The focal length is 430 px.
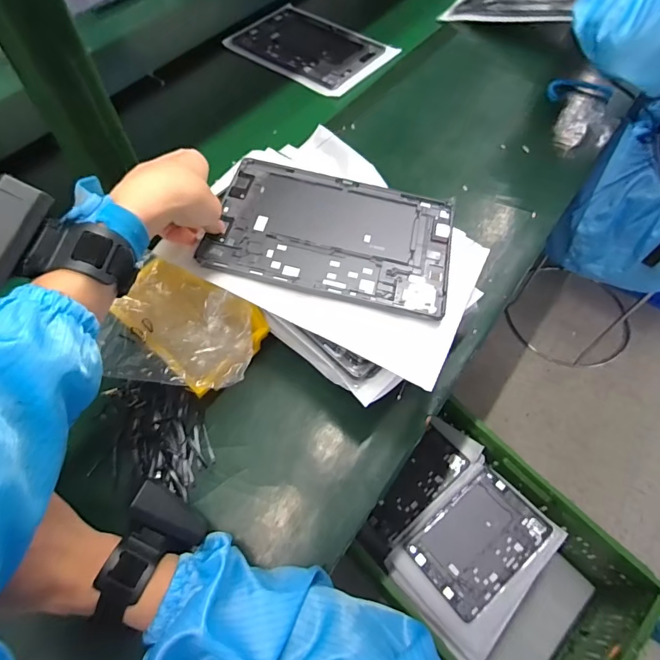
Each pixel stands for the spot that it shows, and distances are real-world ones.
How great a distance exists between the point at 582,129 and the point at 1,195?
2.654ft

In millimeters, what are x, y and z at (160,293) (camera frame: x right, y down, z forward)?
(-177, -38, 442)

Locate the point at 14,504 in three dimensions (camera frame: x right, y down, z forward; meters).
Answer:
(-0.176, 0.097, 0.235)

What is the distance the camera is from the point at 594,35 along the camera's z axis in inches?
22.67

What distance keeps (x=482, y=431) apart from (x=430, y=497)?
19.1 cm

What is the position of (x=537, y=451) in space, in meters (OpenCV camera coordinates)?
(0.574, 0.335, 1.186)

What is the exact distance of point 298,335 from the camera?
16.44 inches

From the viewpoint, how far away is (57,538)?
327 millimetres

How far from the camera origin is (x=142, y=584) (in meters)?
0.317

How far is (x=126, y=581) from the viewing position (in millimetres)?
315

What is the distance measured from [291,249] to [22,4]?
0.269m

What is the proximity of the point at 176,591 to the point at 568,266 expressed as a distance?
3.489 feet

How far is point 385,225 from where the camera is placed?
0.477 metres

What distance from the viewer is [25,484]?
0.795ft

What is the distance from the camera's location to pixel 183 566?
0.335m

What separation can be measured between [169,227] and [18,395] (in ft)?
0.754

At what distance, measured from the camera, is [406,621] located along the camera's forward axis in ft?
1.180

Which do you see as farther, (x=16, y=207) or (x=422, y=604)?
(x=422, y=604)

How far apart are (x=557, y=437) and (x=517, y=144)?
864mm

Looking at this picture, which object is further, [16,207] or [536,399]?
[536,399]

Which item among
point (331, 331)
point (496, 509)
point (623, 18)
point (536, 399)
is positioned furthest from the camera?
point (536, 399)

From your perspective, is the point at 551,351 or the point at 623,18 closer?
the point at 623,18

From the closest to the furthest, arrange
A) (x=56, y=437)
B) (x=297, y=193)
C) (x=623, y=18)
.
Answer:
(x=56, y=437)
(x=297, y=193)
(x=623, y=18)
